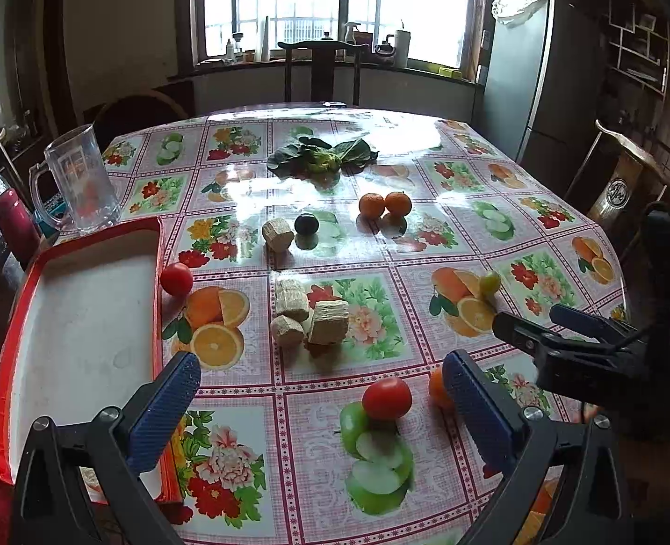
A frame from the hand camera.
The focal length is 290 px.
**Check which of the spot at [245, 210] and the spot at [200, 410] is farther from the camera.**
The spot at [245, 210]

**farther from camera: the spot at [221, 44] than the spot at [248, 421]? Reply YES or NO.**
YES

**How far off is the spot at [260, 278] from whoever took this picture?**
Around 28.0 centimeters

**If you measured straight from the spot at [221, 44] to the spot at [248, 421] with a ruler, what would you get?**
Around 191.3 centimeters

